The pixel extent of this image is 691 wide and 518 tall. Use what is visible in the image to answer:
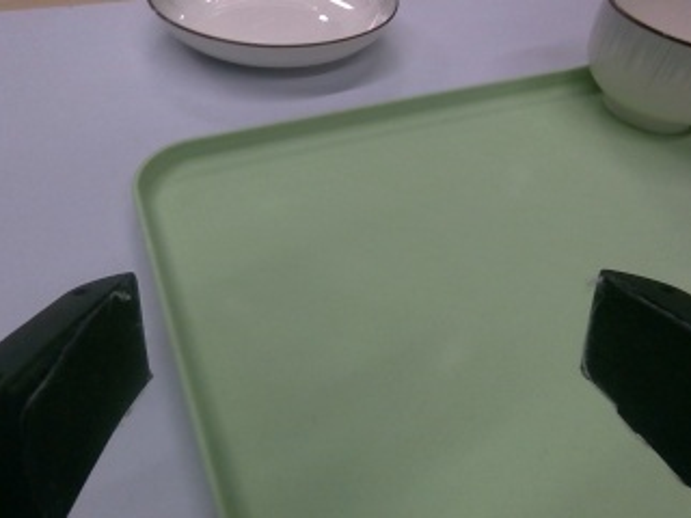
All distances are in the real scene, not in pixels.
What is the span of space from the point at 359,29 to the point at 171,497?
1.079 feet

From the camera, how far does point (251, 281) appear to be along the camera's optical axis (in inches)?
7.76

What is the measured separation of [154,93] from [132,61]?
0.044 meters

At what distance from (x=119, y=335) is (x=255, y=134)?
7.67 inches

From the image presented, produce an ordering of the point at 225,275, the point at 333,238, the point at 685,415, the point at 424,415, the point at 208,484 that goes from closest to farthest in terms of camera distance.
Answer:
1. the point at 685,415
2. the point at 208,484
3. the point at 424,415
4. the point at 225,275
5. the point at 333,238

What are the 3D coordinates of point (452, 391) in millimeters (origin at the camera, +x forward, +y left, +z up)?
(177, -40, -50)

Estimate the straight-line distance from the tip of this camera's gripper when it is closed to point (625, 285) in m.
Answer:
0.054

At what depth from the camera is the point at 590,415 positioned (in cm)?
17.9

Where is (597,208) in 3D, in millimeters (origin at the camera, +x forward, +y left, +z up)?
(258, -134, 27)

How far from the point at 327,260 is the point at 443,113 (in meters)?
0.146

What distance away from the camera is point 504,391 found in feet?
0.592

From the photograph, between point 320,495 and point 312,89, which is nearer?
point 320,495

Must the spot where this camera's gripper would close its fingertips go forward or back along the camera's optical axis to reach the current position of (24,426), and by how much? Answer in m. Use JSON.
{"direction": "back", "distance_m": 0.059}

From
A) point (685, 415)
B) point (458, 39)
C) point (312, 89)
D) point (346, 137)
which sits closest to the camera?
point (685, 415)

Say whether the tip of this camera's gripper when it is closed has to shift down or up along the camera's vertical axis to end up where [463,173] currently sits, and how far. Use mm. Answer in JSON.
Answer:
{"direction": "up", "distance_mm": 54}

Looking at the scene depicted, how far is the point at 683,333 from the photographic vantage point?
7.2 cm

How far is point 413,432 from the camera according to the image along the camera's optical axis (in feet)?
0.542

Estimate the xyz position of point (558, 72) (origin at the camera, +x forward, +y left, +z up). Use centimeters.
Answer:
(33.3, -14.7, 13.0)

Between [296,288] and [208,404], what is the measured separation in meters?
0.060

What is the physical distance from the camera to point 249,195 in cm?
23.1

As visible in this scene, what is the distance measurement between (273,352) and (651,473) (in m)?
0.139

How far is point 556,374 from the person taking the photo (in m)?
0.188

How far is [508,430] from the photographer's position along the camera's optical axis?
0.171 meters

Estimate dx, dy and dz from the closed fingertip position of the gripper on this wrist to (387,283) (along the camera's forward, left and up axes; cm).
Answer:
(9.3, -1.5, -0.4)

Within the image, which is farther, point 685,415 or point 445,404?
point 445,404

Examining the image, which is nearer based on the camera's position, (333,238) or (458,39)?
(333,238)

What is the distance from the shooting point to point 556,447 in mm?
169
